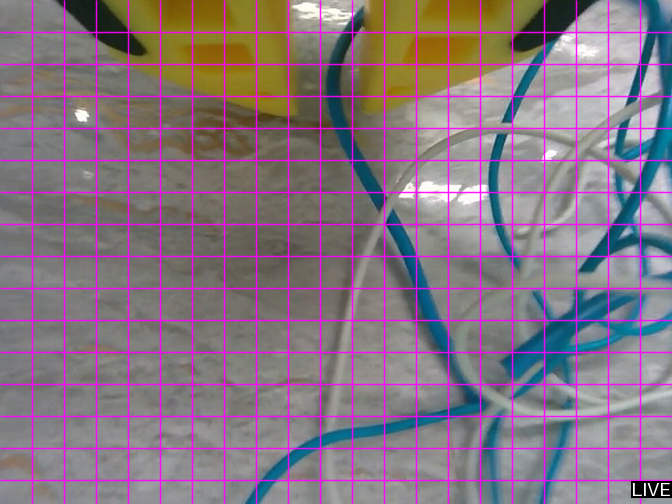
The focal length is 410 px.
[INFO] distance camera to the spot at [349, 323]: 3.2 in
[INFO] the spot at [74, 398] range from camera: 2.8 in
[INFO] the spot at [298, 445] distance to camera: 3.0 in
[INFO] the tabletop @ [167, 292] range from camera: 3.0 in
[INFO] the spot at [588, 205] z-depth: 4.0 in
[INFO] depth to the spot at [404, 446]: 3.1 in
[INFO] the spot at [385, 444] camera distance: 3.1 in
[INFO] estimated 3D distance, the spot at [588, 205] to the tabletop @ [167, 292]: 3.9 in
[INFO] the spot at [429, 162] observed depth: 3.8 in
